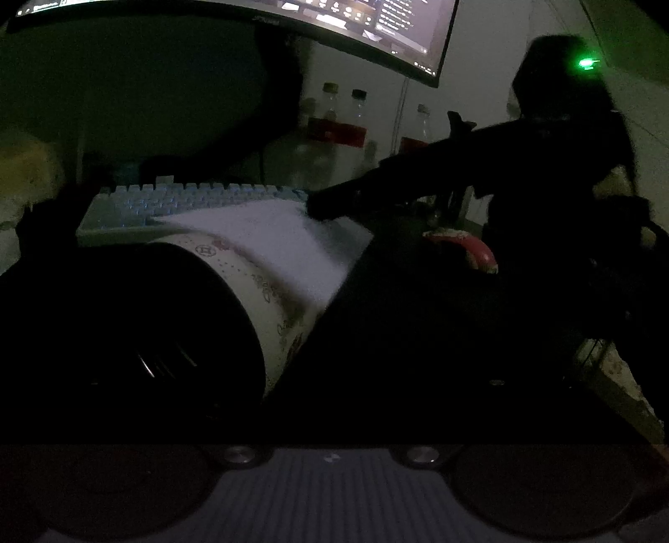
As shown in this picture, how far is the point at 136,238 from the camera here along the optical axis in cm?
25.8

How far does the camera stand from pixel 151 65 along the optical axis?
37.2 cm

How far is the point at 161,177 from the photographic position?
0.386 m

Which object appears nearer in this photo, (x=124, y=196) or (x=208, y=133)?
(x=124, y=196)

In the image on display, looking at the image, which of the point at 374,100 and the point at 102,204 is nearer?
the point at 102,204

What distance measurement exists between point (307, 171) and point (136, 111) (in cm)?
38.1

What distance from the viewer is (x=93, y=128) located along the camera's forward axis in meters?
0.373

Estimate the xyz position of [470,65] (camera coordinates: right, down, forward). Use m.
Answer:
(0.423, -0.632, 0.677)

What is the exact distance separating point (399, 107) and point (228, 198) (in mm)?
533

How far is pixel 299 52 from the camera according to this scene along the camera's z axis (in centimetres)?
49.0

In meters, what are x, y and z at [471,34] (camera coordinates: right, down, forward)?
(0.425, -0.726, 0.617)

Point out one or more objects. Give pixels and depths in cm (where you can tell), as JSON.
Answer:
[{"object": "backlit pale keyboard", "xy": [175, 204], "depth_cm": 31.2}, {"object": "white cloth", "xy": [276, 239]}, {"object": "container", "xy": [267, 310]}, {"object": "curved monitor", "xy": [259, 24], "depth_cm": 25.2}]

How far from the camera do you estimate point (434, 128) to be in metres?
0.742

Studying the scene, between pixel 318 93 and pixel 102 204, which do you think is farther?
pixel 318 93

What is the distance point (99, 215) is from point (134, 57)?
13.38 inches

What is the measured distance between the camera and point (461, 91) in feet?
2.347

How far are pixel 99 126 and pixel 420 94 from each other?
728 millimetres

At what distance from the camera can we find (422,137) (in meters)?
0.597
